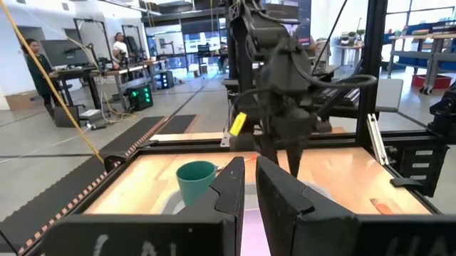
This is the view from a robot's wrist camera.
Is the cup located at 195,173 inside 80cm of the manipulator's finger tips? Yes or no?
Yes.
